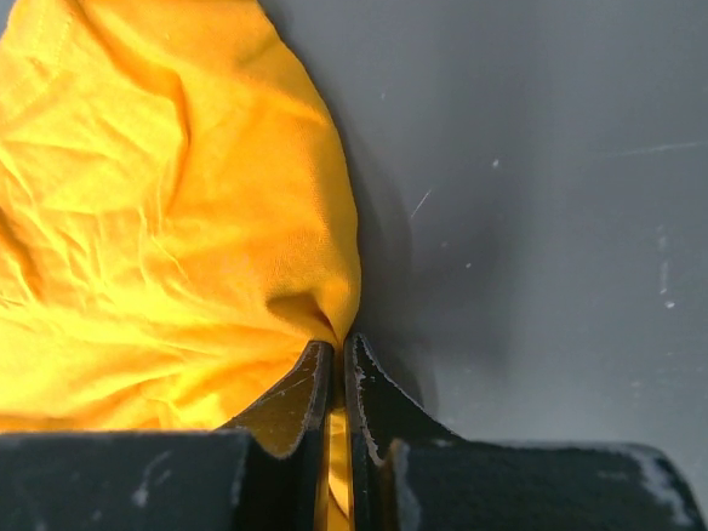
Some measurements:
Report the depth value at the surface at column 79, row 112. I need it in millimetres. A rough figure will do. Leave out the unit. 152
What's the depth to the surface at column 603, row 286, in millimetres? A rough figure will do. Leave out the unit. 121
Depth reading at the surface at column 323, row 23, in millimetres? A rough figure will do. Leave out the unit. 126
